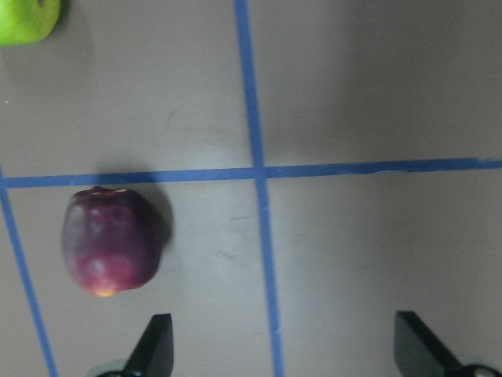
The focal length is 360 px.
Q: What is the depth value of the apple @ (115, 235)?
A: 29 centimeters
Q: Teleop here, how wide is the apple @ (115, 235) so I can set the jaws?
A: 8 centimeters
